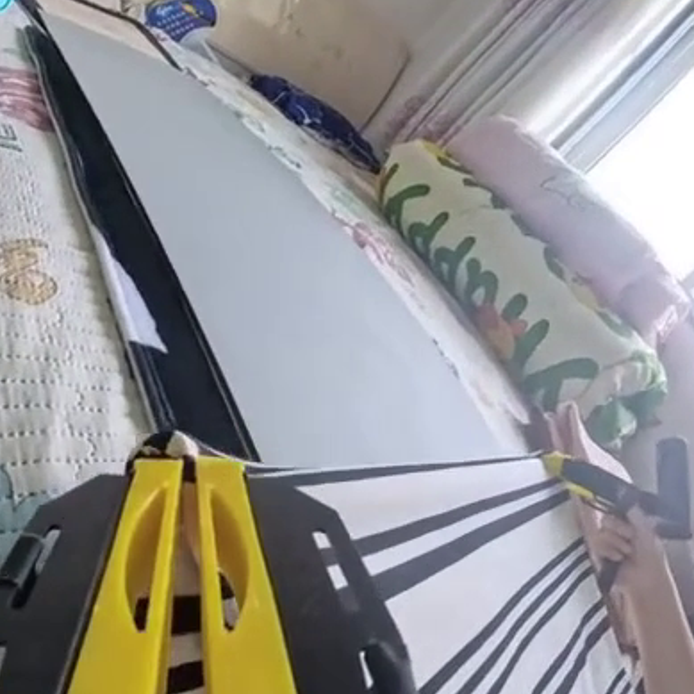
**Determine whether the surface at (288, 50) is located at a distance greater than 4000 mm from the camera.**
No

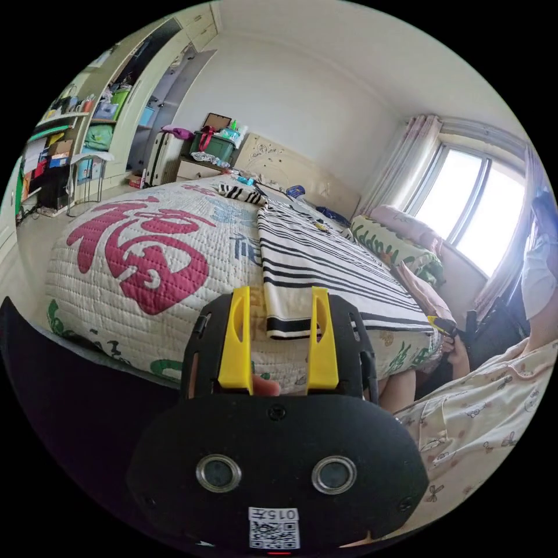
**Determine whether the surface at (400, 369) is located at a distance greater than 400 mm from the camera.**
Yes

